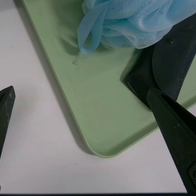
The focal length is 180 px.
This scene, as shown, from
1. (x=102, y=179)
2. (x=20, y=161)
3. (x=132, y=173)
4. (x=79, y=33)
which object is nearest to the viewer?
(x=20, y=161)

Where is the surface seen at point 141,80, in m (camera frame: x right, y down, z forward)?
(0.059, -0.023, 0.260)

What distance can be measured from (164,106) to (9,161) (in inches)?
6.68

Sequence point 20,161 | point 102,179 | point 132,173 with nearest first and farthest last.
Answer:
point 20,161 → point 102,179 → point 132,173

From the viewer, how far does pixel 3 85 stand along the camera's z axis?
193 millimetres

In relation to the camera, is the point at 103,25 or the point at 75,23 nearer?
the point at 103,25

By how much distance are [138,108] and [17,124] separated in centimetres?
17.3

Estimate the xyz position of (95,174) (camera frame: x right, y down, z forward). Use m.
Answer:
(-0.004, 0.098, 0.233)

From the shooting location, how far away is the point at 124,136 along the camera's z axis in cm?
25.9

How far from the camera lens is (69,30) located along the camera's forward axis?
240 mm

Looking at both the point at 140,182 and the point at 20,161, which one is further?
the point at 140,182

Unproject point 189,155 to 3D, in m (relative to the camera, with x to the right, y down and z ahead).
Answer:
(0.041, 0.027, 0.090)

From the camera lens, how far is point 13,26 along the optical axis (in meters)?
0.207

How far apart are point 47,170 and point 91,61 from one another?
5.98 inches

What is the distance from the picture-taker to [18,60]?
204mm

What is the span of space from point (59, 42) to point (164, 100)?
0.166 metres

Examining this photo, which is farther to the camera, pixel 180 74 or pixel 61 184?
pixel 180 74

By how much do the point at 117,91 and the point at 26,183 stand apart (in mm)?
167

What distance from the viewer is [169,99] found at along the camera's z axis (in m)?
0.112

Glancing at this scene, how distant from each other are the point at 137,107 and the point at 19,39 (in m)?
0.187

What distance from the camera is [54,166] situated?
0.686ft

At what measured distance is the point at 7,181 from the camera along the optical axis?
182mm

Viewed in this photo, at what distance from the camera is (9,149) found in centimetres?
18.7
